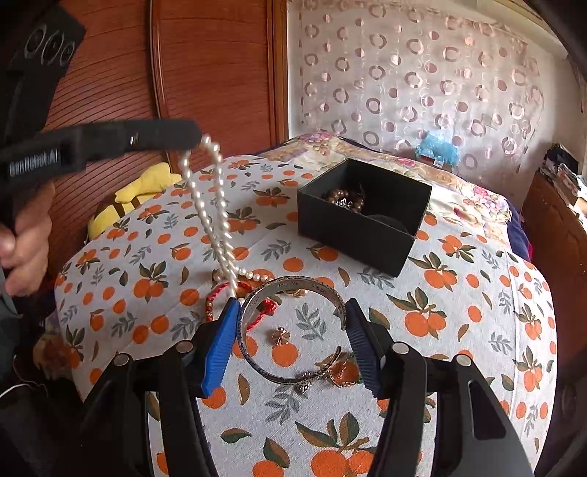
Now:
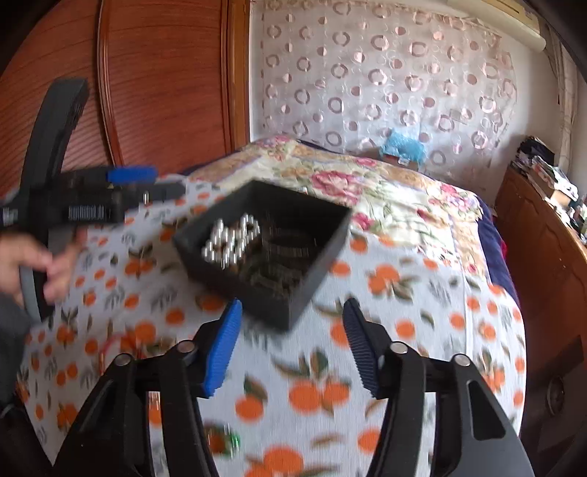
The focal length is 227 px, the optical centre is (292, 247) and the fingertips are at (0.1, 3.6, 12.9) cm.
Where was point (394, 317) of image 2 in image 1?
[464, 271]
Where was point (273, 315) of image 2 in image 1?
[388, 257]
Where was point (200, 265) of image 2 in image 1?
[329, 213]
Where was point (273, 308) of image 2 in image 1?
[396, 248]
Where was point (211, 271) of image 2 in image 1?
[342, 217]
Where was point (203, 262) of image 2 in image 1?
[335, 209]
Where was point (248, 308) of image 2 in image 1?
[365, 256]
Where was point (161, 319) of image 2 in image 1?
[278, 267]
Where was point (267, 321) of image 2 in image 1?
[378, 268]
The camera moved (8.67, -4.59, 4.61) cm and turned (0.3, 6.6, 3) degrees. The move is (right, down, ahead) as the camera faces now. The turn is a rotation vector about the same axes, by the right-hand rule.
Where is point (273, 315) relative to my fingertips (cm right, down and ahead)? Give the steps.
Same point in image 1: (388, 257)
Lens distortion: too large to triangulate
Depth by eye: about 16.3 cm
Right of the camera = (x - centre x) * depth / focal length = (273 - 292) * 16.3 / 227 = -1.4 cm
Down from the camera = (y - centre y) * depth / focal length = (315 - 247) * 16.3 / 227 = 4.9 cm
From the fingertips = (right, down, depth) - fingertips = (-1.4, 4.9, 16.3) - (0.1, 3.6, 12.9) = (-1.5, 1.3, 3.4) cm
Between the fingers? no
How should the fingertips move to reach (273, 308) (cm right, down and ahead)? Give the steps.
Same point in image 1: (396, 248)
Lens distortion: too large to triangulate
Depth by eye: about 15.6 cm
Right of the camera = (x - centre x) * depth / focal length = (273 - 292) * 15.6 / 227 = -1.3 cm
Down from the camera = (y - centre y) * depth / focal length = (308 - 247) * 15.6 / 227 = 4.2 cm
From the fingertips = (right, down, depth) - fingertips = (-1.3, 4.2, 15.6) - (0.1, 3.6, 12.9) = (-1.4, 0.6, 2.7) cm
Between the fingers? no
